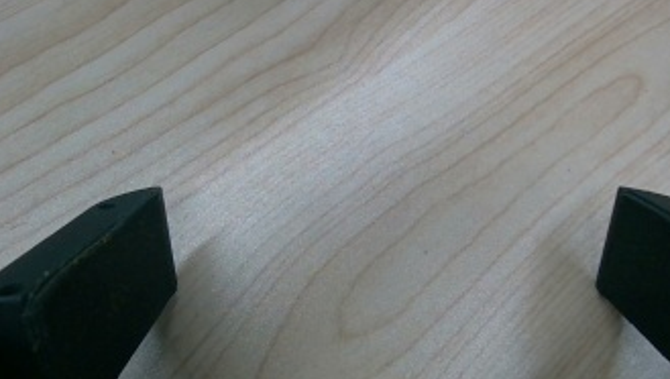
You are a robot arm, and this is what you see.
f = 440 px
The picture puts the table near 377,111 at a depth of 13.4 cm.
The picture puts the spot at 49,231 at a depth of 11.8 cm.
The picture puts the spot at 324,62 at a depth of 14.4 cm.
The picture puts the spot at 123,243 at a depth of 7.7 cm.
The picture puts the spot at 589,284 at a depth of 10.8 cm.
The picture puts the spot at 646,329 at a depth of 7.7 cm.
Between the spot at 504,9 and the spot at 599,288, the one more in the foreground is the spot at 599,288.
